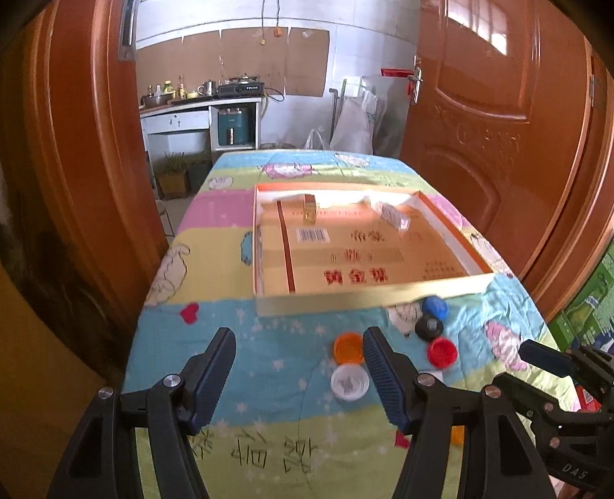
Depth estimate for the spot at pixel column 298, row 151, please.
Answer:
64.7 centimeters
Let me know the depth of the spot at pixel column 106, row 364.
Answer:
14.5 centimeters
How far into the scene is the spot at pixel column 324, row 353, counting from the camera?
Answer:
19.7 centimeters
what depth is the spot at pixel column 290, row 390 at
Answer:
16.8 centimeters
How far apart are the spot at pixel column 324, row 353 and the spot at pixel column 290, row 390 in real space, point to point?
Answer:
4.5 centimeters
